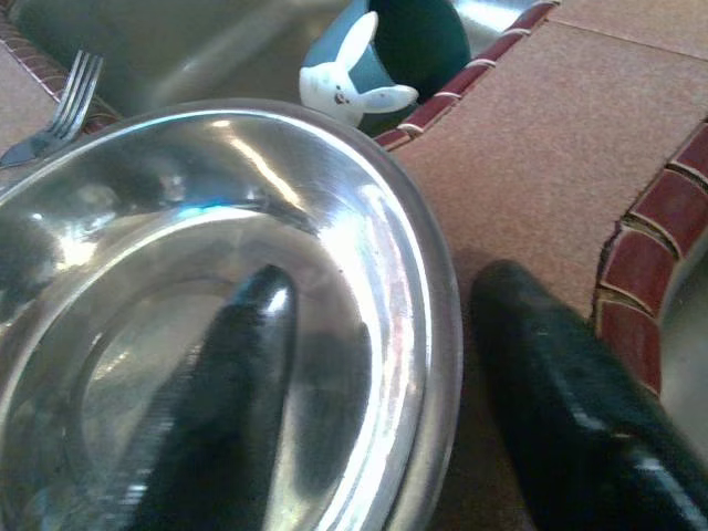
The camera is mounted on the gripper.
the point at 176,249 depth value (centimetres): 14.8
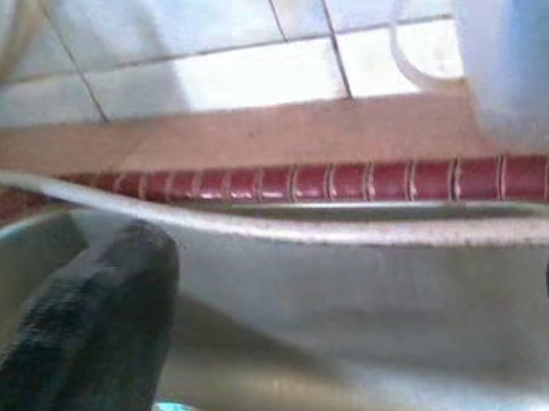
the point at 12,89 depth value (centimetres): 45.1
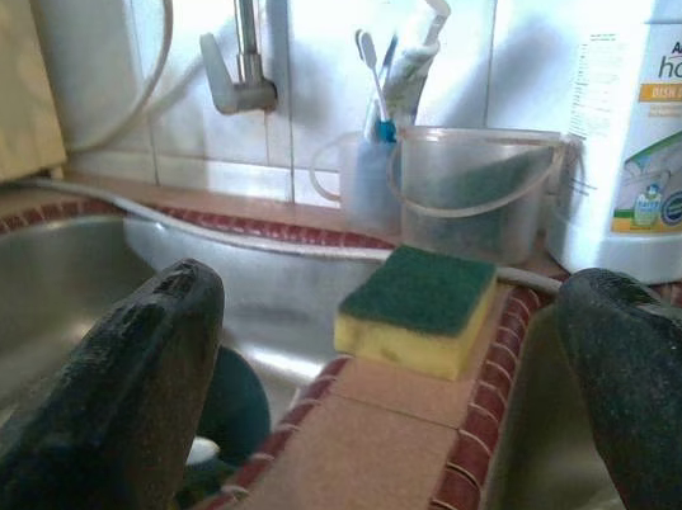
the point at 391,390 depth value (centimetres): 24.1
